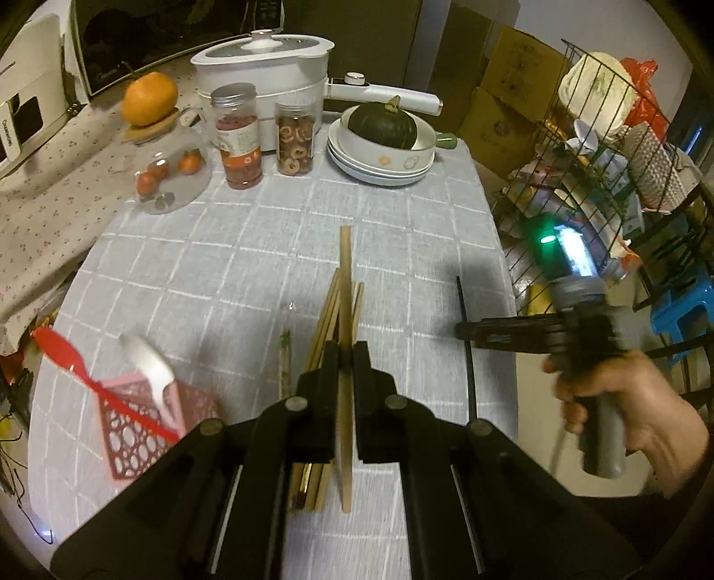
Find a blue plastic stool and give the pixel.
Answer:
[682,307]

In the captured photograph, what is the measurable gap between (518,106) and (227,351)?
107.3 centimetres

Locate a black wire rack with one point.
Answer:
(602, 147)

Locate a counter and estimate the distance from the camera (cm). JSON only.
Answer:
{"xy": [277, 232], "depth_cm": 32.7}

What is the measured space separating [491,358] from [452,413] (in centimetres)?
8.2

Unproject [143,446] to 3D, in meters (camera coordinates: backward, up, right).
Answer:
(-0.137, -0.126, -0.153)

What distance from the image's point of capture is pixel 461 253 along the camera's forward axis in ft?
1.131

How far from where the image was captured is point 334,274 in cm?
30.3

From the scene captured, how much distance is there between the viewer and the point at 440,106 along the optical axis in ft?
1.300

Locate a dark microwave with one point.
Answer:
(147, 40)

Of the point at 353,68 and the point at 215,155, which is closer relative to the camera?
the point at 215,155

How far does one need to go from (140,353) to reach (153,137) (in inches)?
11.45

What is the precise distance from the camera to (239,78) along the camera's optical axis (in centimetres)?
27.3

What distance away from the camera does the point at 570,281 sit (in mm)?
135

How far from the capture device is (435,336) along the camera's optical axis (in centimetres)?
28.1

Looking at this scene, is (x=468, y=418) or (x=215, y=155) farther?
(x=215, y=155)

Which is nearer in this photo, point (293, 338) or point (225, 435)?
point (225, 435)

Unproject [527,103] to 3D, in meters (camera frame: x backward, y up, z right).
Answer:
(-0.626, 0.604, 0.620)

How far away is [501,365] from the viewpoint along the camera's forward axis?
269mm

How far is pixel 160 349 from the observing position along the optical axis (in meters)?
0.233

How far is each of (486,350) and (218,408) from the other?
0.943 ft

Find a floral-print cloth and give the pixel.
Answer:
(48,188)
